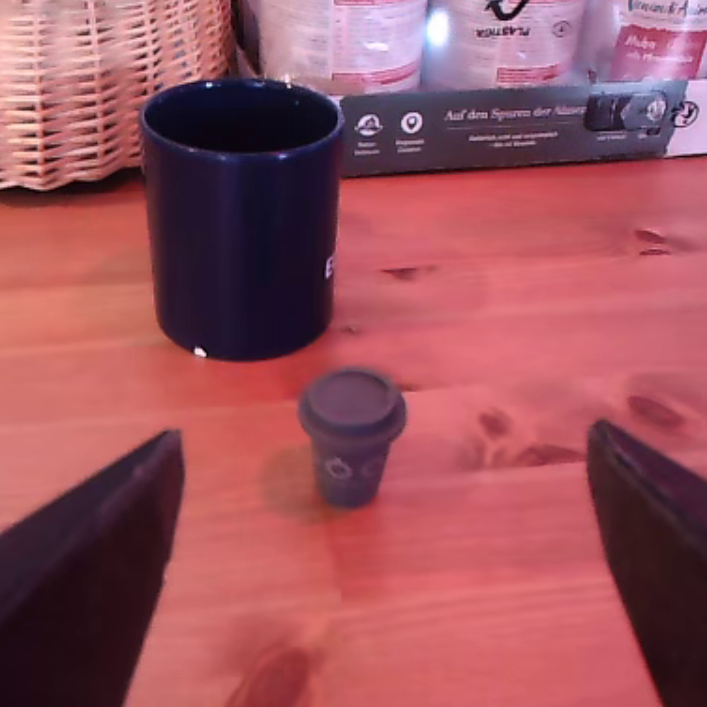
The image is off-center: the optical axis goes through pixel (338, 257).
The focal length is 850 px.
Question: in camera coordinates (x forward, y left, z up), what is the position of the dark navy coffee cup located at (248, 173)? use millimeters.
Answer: (314, 33, 32)

